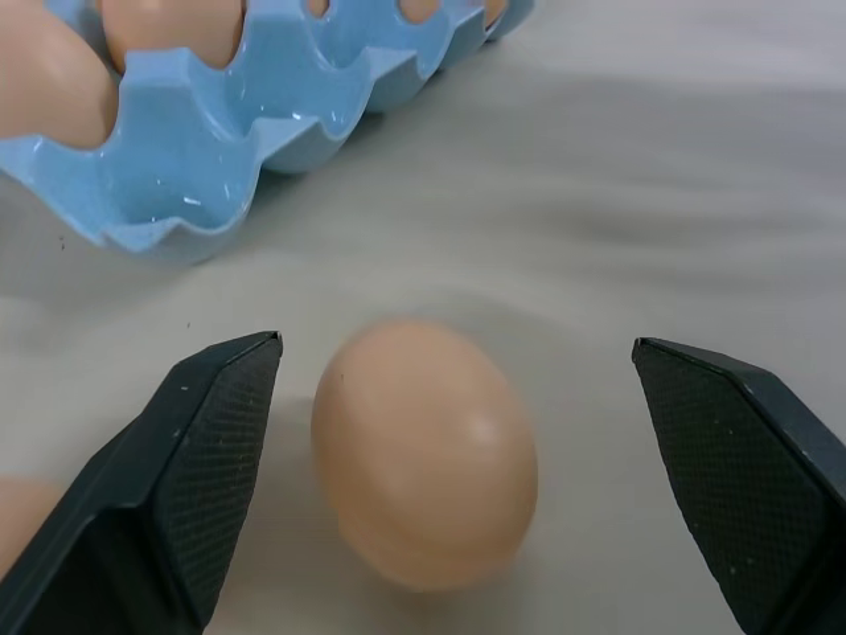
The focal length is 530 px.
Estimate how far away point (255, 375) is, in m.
0.088
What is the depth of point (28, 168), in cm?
12.1
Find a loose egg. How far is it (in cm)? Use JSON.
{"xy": [427, 451], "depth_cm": 8.4}
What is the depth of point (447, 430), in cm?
8.7
